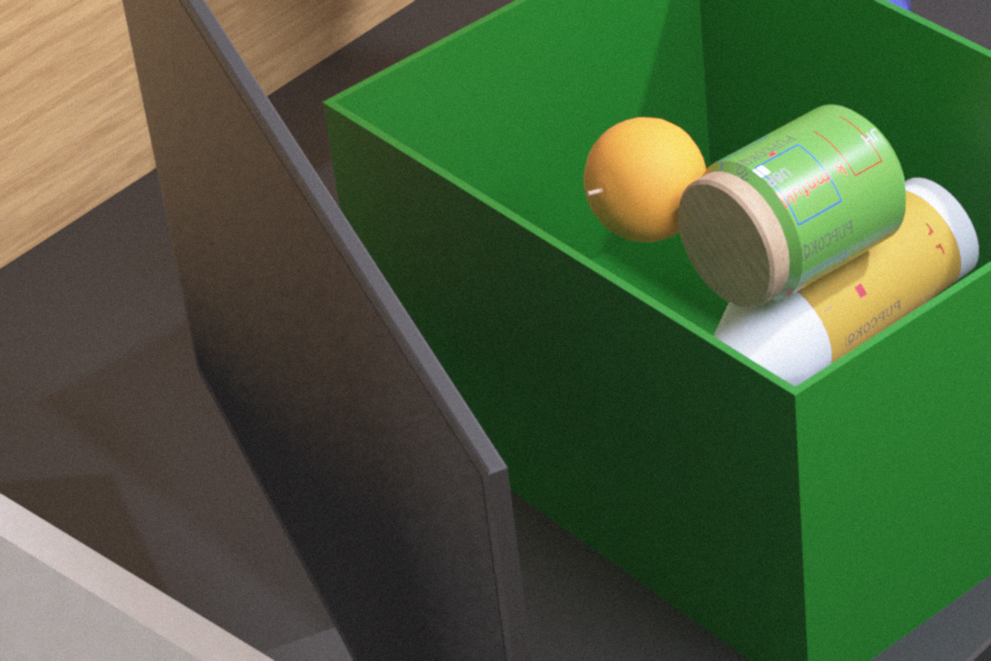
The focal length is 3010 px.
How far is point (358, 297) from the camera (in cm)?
129.9
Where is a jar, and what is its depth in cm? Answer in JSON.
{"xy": [792, 207], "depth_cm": 167.3}
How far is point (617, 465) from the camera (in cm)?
170.8
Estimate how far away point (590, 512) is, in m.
1.76
